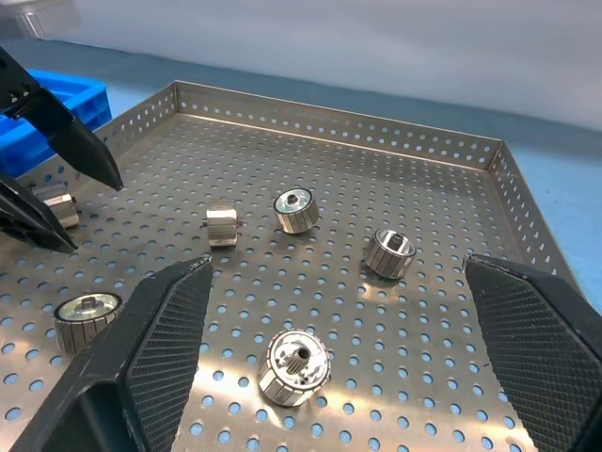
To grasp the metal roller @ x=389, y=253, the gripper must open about 3.3 centimeters.
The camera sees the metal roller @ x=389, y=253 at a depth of 26.6 centimeters.
